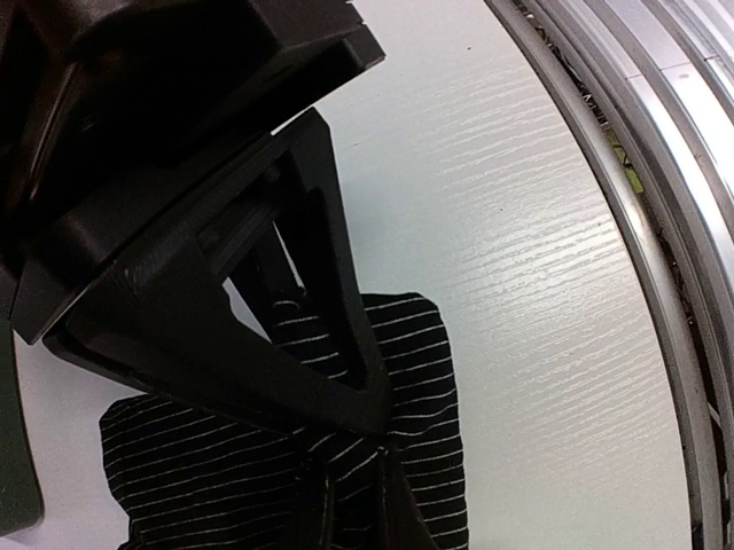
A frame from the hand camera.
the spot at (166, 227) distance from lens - 5 cm
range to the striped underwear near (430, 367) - 11 cm
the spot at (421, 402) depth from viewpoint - 11 cm
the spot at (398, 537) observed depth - 6 cm
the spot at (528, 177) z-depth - 13 cm
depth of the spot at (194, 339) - 5 cm
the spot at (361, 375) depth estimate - 10 cm
